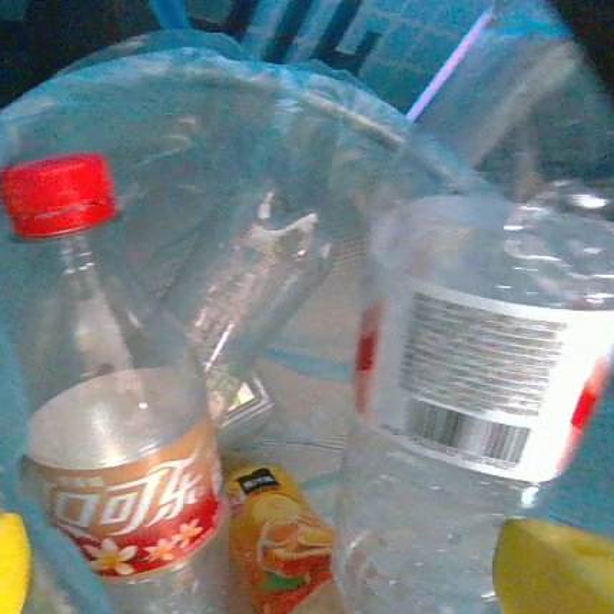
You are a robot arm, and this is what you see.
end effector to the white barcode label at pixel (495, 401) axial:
3.8 cm
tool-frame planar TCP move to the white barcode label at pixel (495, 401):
right: 5.2 cm, up: 0.5 cm
